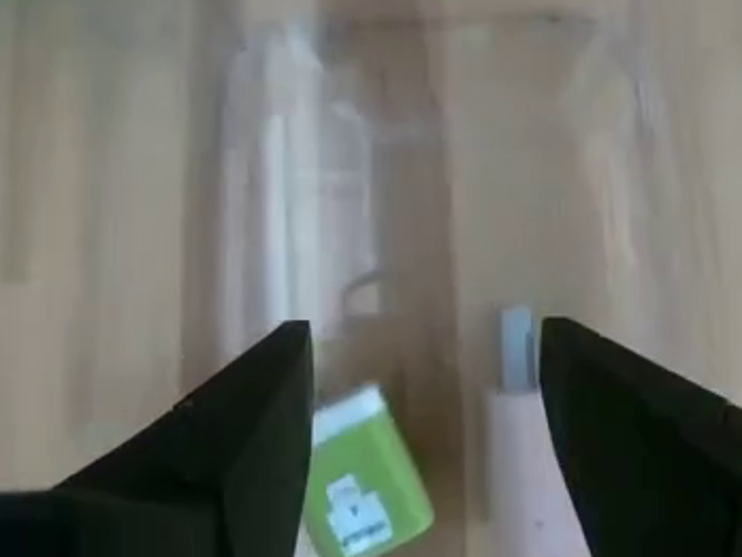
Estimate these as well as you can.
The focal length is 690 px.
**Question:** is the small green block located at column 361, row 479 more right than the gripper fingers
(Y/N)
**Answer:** N

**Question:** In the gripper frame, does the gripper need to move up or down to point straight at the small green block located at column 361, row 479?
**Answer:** down

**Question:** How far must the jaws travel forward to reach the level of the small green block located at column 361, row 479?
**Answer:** roughly 5 centimetres

